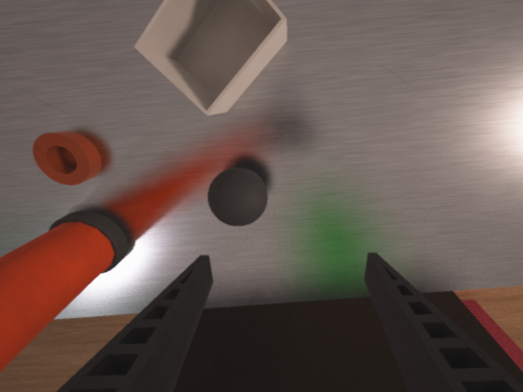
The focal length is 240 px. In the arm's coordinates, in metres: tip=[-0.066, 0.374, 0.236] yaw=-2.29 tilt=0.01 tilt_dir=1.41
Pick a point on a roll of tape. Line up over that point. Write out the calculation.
Roll of tape: pixel (56, 162)
Going straight down, the gripper lands at: (289, 165)
Gap right in the image ≈ -0.271 m
Gap up in the image ≈ 0.007 m
Image right, in the arm's axes = (cos(yaw), sin(yaw)) = (cos(-2.29), sin(-2.29)) = (-0.659, -0.752)
Image up, in the arm's axes = (-sin(yaw), cos(yaw)) = (0.752, -0.659)
Move = gap right × image right + gap up × image up = -0.271 × (-0.659, -0.752) + 0.007 × (0.752, -0.659) = (0.184, 0.199) m
Target = tip + move = (-0.066, 0.374) + (0.184, 0.199) = (0.118, 0.573) m
Distance to move = √(0.184² + 0.199²) = 0.271 m
Already lined up (within 0.02 m)? 0.271 ≥ 0.02, so no
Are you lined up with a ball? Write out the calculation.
Ball: pixel (237, 197)
Going straight down, the gripper lands at: (289, 165)
Gap right in the image ≈ -0.051 m
Gap up in the image ≈ -0.016 m
Image right, in the arm's axes = (cos(yaw), sin(yaw)) = (cos(-2.29), sin(-2.29)) = (-0.659, -0.752)
Image up, in the arm's axes = (-sin(yaw), cos(yaw)) = (0.752, -0.659)
Move = gap right × image right + gap up × image up = -0.051 × (-0.659, -0.752) + (-0.016) × (0.752, -0.659) = (0.022, 0.049) m
Target = tip + move = (-0.066, 0.374) + (0.022, 0.049) = (-0.044, 0.423) m
Distance to move = √(0.022² + 0.049²) = 0.054 m
Lined up (within 0.02 m)? 0.054 ≥ 0.02, so no
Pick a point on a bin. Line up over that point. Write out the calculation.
Bin: pixel (213, 37)
Going straight down, the gripper lands at: (289, 165)
Gap right in the image ≈ -0.075 m
Gap up in the image ≈ 0.131 m
Image right, in the arm's axes = (cos(yaw), sin(yaw)) = (cos(-2.29), sin(-2.29)) = (-0.659, -0.752)
Image up, in the arm's axes = (-sin(yaw), cos(yaw)) = (0.752, -0.659)
Move = gap right × image right + gap up × image up = -0.075 × (-0.659, -0.752) + 0.131 × (0.752, -0.659) = (0.148, -0.030) m
Target = tip + move = (-0.066, 0.374) + (0.148, -0.030) = (0.082, 0.344) m
Distance to move = √(0.148² + (-0.030)²) = 0.151 m
Already lined up (within 0.02 m)? 0.151 ≥ 0.02, so no
